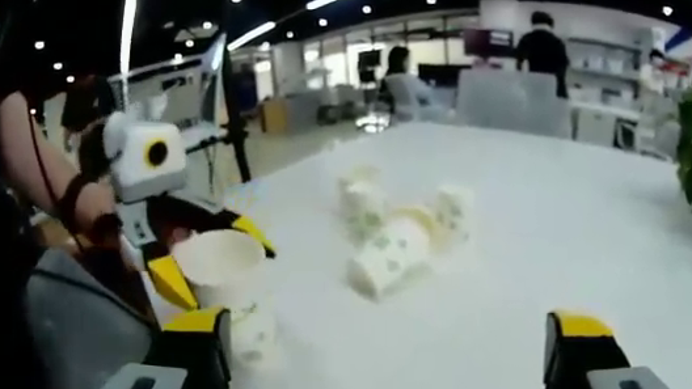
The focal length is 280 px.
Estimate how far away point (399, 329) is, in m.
0.25
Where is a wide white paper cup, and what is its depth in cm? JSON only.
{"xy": [401, 246], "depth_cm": 29.7}
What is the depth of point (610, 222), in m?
0.38
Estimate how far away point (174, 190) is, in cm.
21.2
